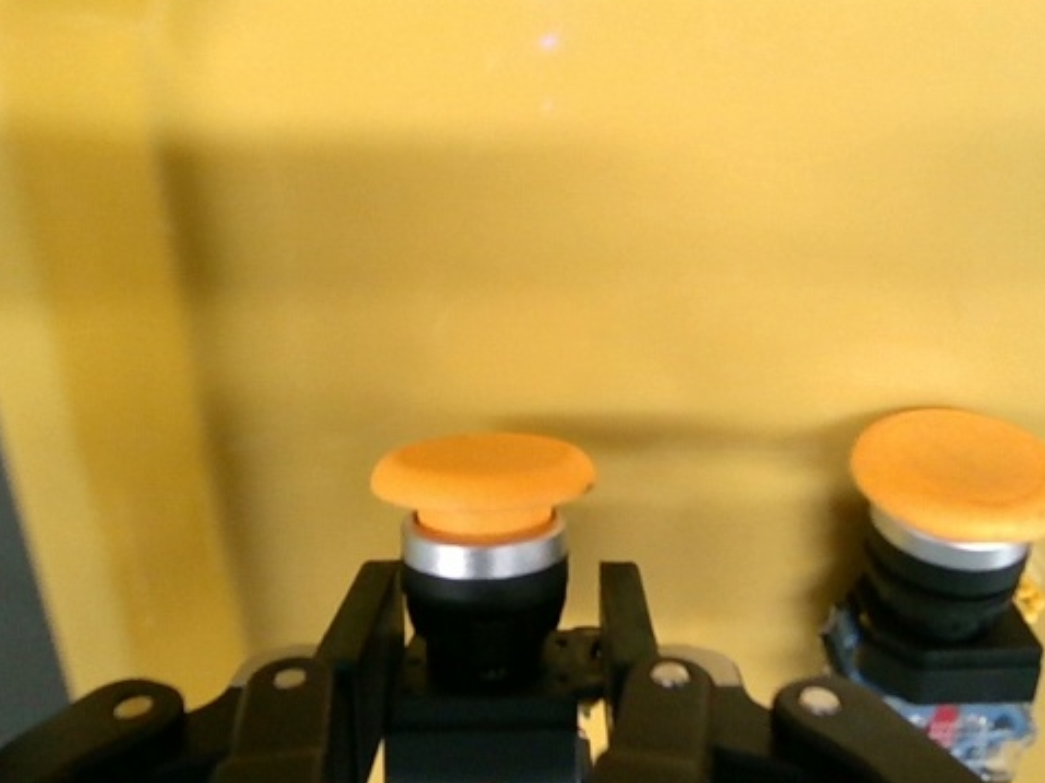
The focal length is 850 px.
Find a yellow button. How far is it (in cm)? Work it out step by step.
Pixel: (490, 488)
Edge pixels: (372, 487), (589, 487)
Apparent span = 589 − 372 = 217 px
Actual span ≈ 3.6 cm
Distance = focal length × actual span / apparent span = 850 × 3.6 / 217 = 14.1 cm
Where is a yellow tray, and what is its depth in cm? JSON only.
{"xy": [685, 134], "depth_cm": 15.8}
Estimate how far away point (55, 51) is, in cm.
13.7
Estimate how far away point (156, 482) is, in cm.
17.1
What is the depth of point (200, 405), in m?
0.178
